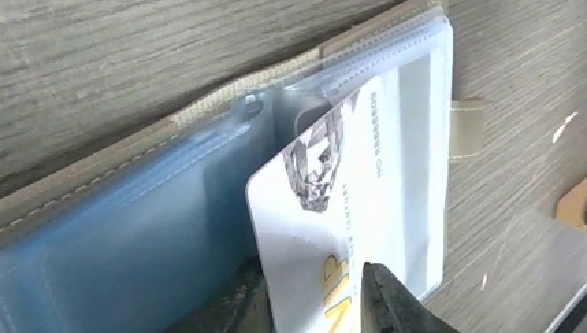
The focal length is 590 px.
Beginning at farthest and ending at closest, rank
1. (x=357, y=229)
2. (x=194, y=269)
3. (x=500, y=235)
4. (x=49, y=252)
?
(x=500, y=235) > (x=357, y=229) > (x=194, y=269) > (x=49, y=252)

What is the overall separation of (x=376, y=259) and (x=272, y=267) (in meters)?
0.047

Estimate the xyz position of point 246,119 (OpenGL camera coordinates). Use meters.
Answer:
(-0.010, 0.010, -0.131)

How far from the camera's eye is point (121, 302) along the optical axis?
0.110 metres

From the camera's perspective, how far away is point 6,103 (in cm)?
10.0

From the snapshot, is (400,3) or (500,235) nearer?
(400,3)

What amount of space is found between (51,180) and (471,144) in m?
0.157

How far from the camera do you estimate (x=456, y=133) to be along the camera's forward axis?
0.206m

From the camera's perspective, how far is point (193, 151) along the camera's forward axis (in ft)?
0.394

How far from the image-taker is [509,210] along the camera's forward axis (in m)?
0.271

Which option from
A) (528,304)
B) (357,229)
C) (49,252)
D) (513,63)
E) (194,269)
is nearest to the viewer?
(49,252)

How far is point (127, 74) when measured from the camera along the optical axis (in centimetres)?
11.5

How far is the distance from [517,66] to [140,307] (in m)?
0.182

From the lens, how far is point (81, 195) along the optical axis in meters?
0.109

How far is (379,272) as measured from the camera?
5.17 inches

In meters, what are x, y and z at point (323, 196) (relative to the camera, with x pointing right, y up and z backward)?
(0.007, -0.007, -0.137)

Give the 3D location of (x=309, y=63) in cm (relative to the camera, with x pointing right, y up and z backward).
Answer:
(0.4, 2.5, -14.5)

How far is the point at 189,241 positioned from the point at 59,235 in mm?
28

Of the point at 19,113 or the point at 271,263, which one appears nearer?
the point at 19,113

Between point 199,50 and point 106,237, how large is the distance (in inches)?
1.70

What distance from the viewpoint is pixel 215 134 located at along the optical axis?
0.411 feet

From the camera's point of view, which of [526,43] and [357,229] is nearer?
[357,229]
